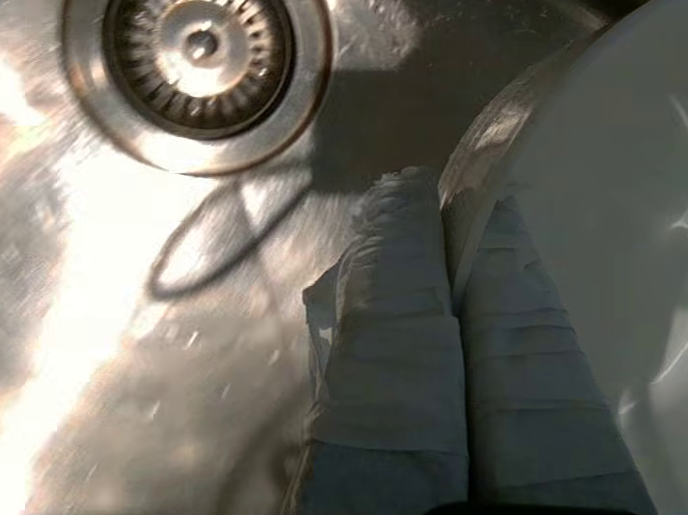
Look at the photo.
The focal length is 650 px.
dist the spot at pixel (16, 170) to the spot at pixel (193, 394)? (in meters) Answer: 0.130 metres
Work out how far the spot at pixel (16, 170) is from the camera's viewpoint. (in meters) Answer: 0.284 metres
distance camera the spot at pixel (429, 63)
(in meters) Answer: 0.295 metres
Tell me how far into the scene the spot at pixel (287, 129) sits, measured from the camera. (in meters) Answer: 0.295 metres
Given 0.2 metres, is the spot at pixel (193, 394) nearer the camera than that? Answer: nope
